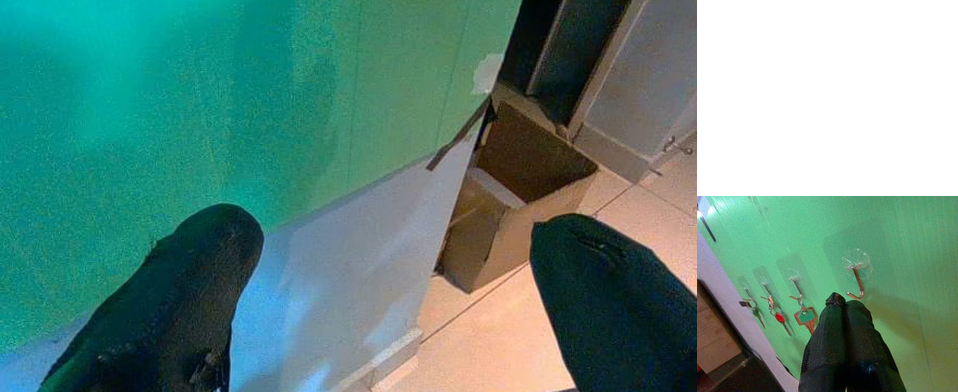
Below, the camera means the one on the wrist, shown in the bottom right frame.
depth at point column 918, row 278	3.8 inches
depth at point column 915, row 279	3.9 inches
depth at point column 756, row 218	6.9 inches
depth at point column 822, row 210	4.6 inches
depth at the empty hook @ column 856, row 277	4.9 inches
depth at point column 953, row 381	4.5 inches
